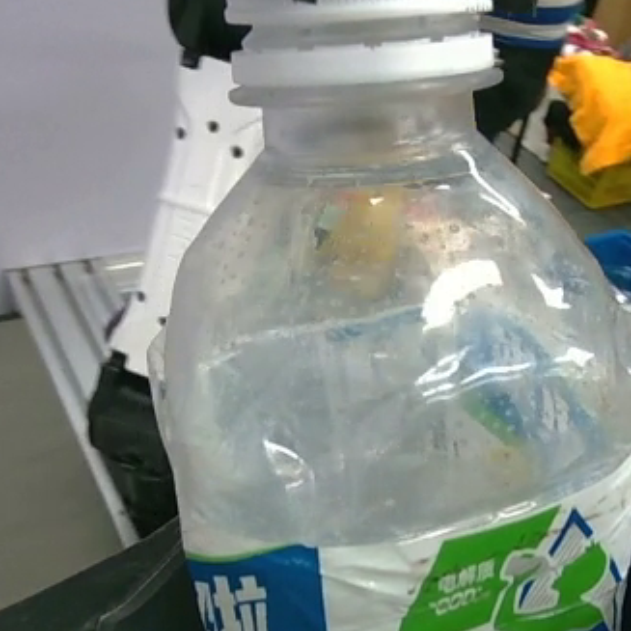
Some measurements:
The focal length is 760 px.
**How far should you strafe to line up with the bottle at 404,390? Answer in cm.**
left by 0.2 centimeters

